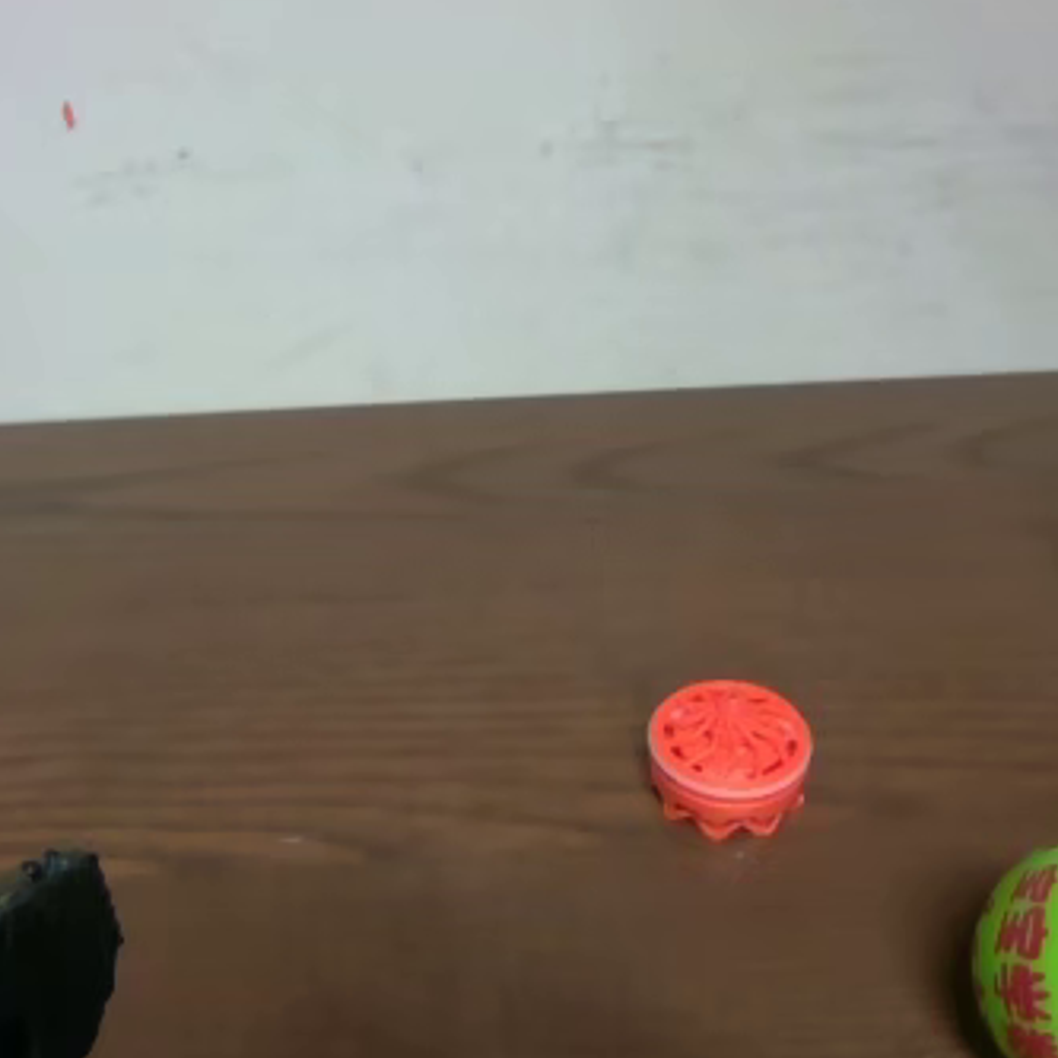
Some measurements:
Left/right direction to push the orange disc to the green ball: right.
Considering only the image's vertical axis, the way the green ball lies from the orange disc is down.
